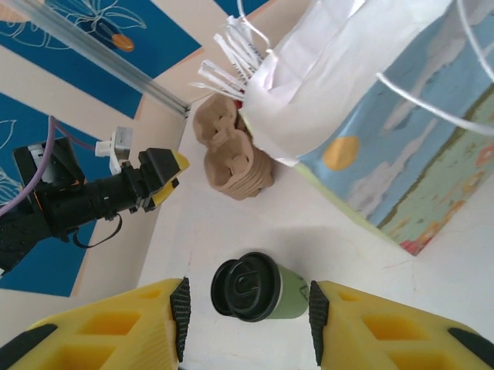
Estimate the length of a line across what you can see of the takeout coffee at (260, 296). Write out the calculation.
Real size ≈ 8.5 cm
Opposite edges: (260, 252), (260, 321)
Size in pixels = 321 - 252 = 69 px
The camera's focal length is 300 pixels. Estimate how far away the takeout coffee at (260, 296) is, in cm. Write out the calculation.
Depth = focal length · real size / size in pixels = 300 · 8.5 / 69 = 37.0 cm
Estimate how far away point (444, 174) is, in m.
0.30
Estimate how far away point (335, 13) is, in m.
0.30
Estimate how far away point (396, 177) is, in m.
0.27
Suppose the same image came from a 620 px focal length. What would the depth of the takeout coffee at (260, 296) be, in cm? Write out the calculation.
Depth = focal length · real size / size in pixels = 620 · 8.5 / 69 = 76.4 cm
